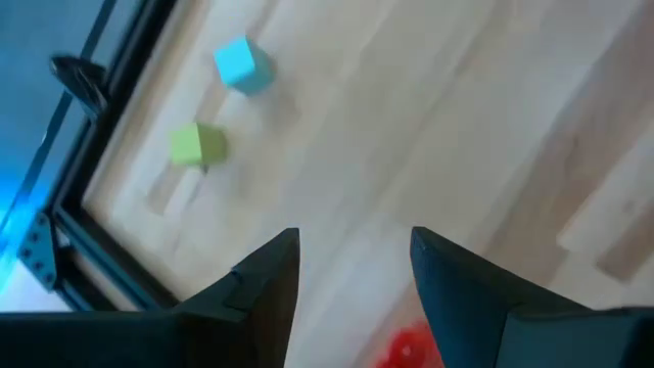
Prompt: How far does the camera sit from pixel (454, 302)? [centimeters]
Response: Its depth is about 7.7 cm.

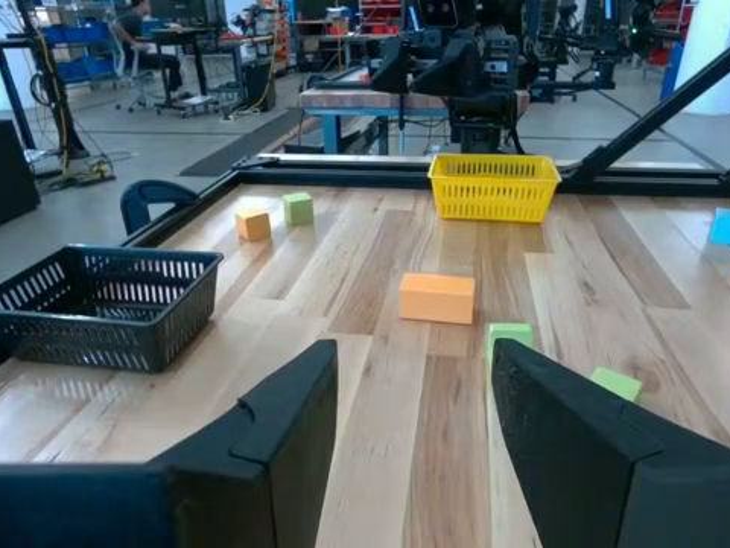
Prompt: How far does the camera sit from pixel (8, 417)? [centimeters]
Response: Its depth is about 32.6 cm.

